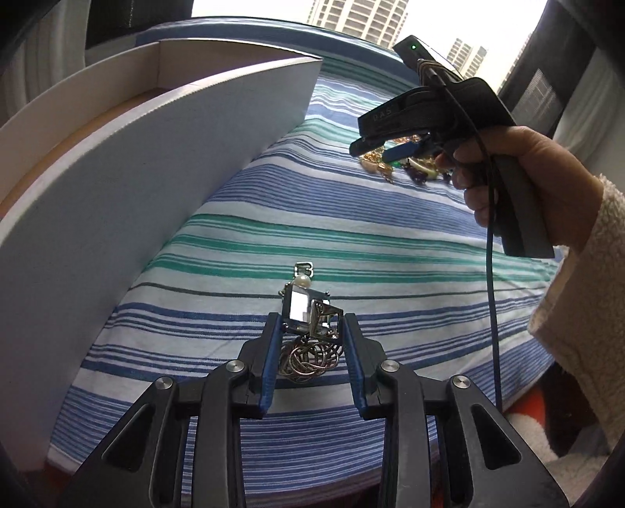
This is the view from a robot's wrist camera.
<question>What depth does the camera see the silver pendant at <309, 313> at?
Options: 12 centimeters | 24 centimeters</question>
<answer>12 centimeters</answer>
<question>For this image, determine the depth of the striped sheet at <313, 242>.
Options: 19 centimeters | 6 centimeters | 10 centimeters</question>
<answer>19 centimeters</answer>
<question>how far between the silver pendant at <309, 313> and the white box at <117, 195>
Options: 6 centimeters | 12 centimeters</question>
<answer>12 centimeters</answer>
<question>the depth at the white box at <117, 195>?
Options: 18 centimeters | 9 centimeters | 36 centimeters</question>
<answer>9 centimeters</answer>
<question>Camera distance of pixel <470, 262>?
Options: 23 centimeters | 41 centimeters</question>
<answer>23 centimeters</answer>
<question>If you measured straight from pixel <167, 336> to pixel <332, 351> with a ruler, what would you get?
Options: 20 centimeters | 14 centimeters | 10 centimeters | 29 centimeters</question>
<answer>10 centimeters</answer>
<question>How far from the camera would you say pixel <332, 351> is?
Options: 8 centimeters | 12 centimeters</question>
<answer>12 centimeters</answer>
<question>Checking: how far is pixel <470, 262> from the striped sheet at <313, 242>?
Options: 5 centimeters | 19 centimeters | 10 centimeters</question>
<answer>19 centimeters</answer>
